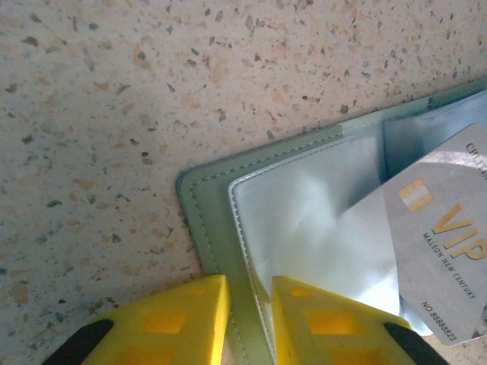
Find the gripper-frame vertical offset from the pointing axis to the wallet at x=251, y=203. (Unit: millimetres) 26 millimetres up
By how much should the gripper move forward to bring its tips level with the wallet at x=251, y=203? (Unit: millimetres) 11 millimetres
